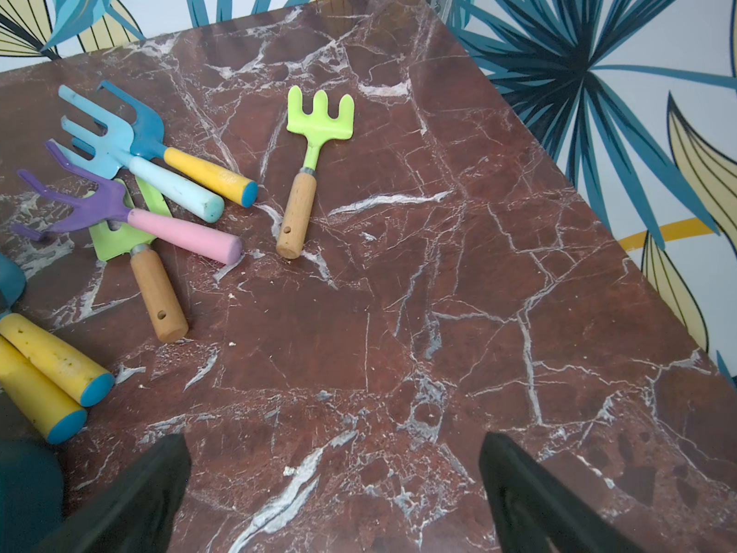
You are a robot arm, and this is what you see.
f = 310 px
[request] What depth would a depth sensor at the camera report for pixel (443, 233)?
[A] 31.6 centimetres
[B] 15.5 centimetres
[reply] A
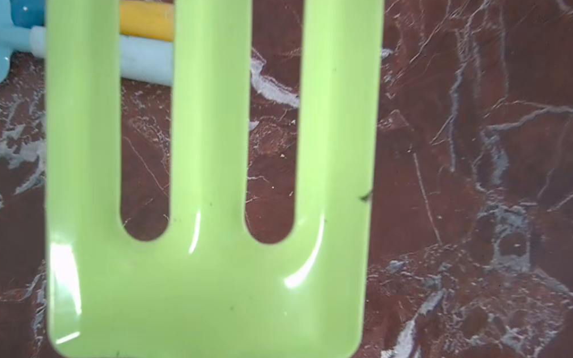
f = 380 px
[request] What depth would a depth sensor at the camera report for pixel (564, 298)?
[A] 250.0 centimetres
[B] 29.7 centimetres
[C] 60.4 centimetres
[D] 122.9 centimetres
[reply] B
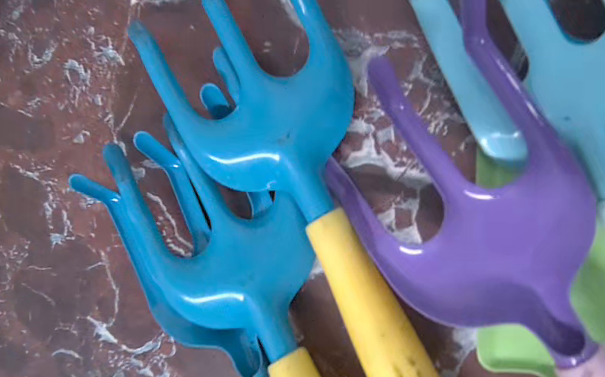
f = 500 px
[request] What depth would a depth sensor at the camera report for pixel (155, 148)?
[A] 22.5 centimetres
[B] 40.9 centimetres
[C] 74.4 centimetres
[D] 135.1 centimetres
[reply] A
